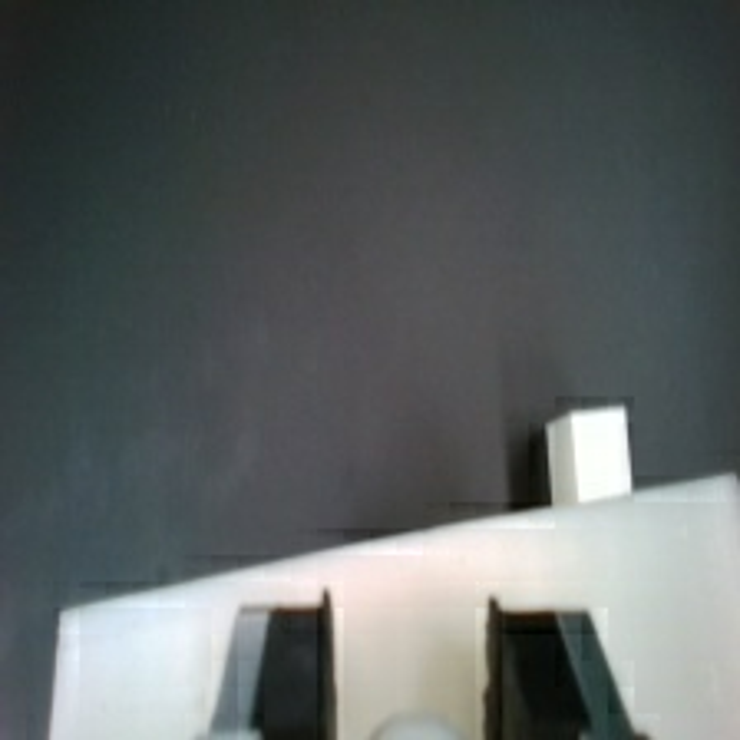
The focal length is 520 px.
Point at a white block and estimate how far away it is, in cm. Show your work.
Location: (586, 450)
Edge pixels: (548, 459), (630, 452)
Span in the image = sqrt((630 - 548)^2 + (459 - 452)^2) = 82 px
Real span ≈ 3.2 cm
Distance = focal length * real span / span in the image = 520 * 3.2 / 82 = 20.3 cm
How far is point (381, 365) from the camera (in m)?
0.23
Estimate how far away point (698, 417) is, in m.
0.23
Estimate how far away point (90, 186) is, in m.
0.24
